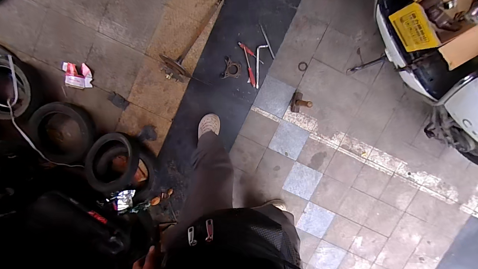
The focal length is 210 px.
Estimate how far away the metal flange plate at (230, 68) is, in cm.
127.0
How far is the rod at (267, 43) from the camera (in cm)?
124.1
